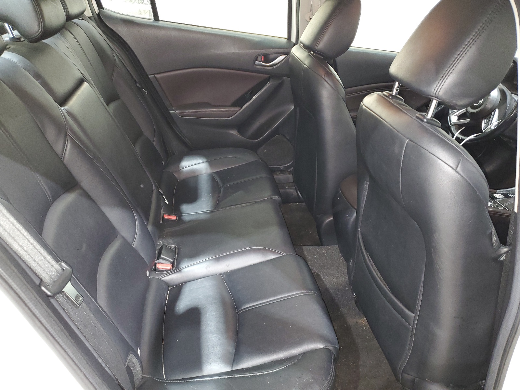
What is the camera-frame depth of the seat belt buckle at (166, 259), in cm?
128.0
